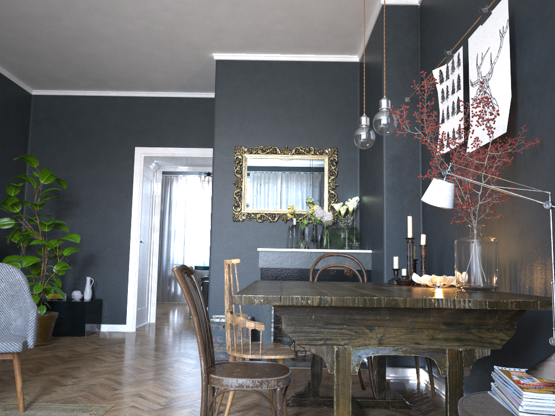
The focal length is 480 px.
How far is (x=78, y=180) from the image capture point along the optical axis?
19.8ft

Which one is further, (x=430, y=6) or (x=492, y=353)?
(x=430, y=6)

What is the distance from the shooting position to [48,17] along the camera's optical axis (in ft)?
14.1

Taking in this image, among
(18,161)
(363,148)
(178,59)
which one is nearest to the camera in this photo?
(363,148)

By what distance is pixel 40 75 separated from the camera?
5.65 meters

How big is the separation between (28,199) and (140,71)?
2185mm

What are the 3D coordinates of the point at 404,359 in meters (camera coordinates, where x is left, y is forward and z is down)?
(-0.95, 3.61, 1.08)

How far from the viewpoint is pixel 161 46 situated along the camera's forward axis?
4.84 m

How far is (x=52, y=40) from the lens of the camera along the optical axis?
4.75 m

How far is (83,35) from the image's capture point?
463cm

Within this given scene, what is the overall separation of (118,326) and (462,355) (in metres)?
4.95

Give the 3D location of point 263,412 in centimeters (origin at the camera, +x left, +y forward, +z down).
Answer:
(8, 269, 110)

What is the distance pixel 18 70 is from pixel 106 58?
119 centimetres

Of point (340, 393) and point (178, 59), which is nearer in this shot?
point (340, 393)

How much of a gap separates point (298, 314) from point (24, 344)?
1.67 metres

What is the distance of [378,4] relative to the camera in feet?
13.0

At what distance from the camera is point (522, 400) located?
45.5 inches

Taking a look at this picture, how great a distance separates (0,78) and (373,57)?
418cm

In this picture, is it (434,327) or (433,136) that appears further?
(433,136)

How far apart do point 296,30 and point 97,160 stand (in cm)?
310

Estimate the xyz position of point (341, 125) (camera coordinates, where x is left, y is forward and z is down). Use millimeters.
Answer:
(-653, 4931, -921)

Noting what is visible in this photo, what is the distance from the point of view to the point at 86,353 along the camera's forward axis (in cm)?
436

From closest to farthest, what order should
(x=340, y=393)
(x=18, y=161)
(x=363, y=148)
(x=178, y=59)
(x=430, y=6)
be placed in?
(x=340, y=393), (x=363, y=148), (x=430, y=6), (x=178, y=59), (x=18, y=161)
